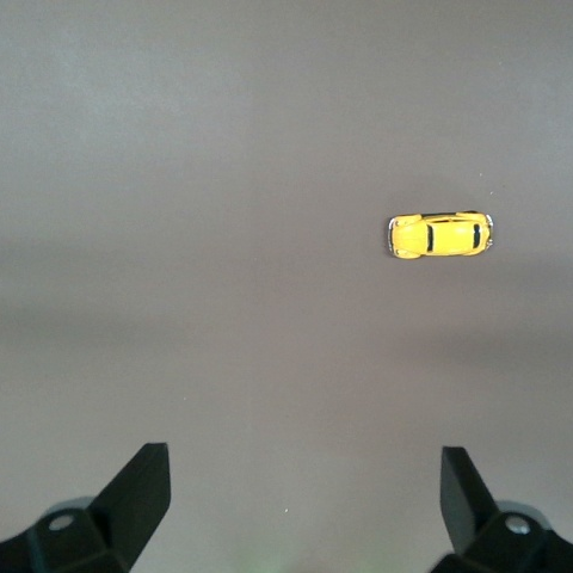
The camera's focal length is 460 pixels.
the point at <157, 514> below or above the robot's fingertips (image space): below
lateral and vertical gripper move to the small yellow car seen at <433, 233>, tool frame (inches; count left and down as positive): (-4.5, -3.1)
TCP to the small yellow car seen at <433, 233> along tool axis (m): 0.334
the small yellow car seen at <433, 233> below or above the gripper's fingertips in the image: above
